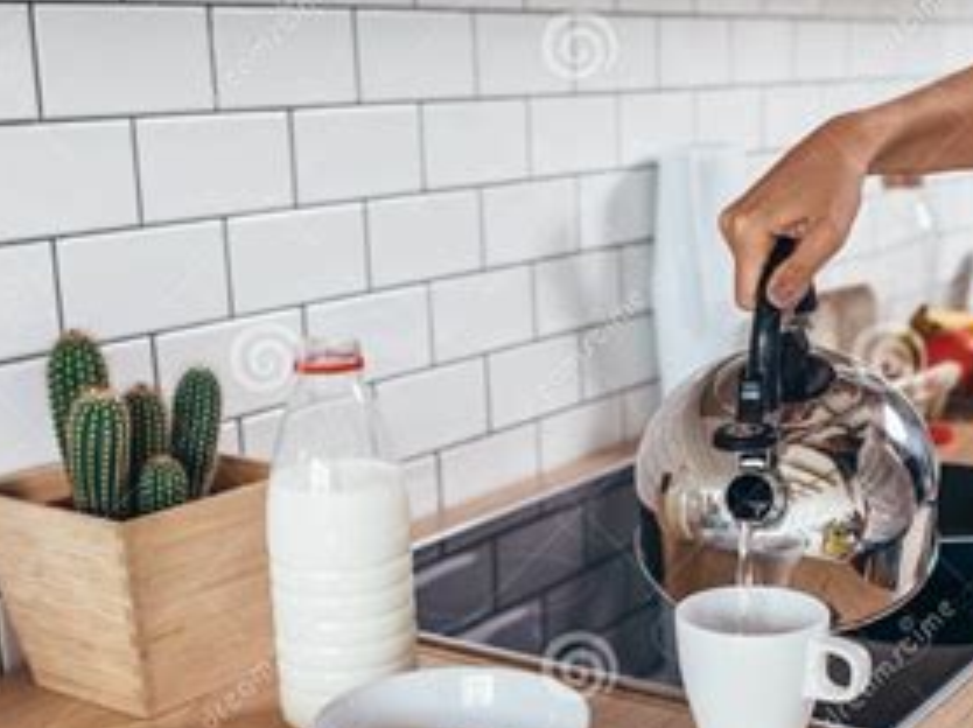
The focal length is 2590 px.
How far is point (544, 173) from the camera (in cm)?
213.1
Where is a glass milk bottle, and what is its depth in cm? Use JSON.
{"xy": [337, 540], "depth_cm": 155.9}
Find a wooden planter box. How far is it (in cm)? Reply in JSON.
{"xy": [131, 589], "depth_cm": 155.6}
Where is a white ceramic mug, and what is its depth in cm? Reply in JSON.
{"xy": [761, 680], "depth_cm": 147.2}
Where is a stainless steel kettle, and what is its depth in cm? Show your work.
Location: (789, 474)
Edge pixels: (663, 404), (932, 561)
Size in the image = √((932 − 663)² + (561 − 404)²) = 311 px
Actual size ≈ 19.3 cm
Depth = focal length × actual size / size in the image = 2590 × 19.3 / 311 = 160.7 cm
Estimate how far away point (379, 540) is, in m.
1.576
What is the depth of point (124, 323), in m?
1.722
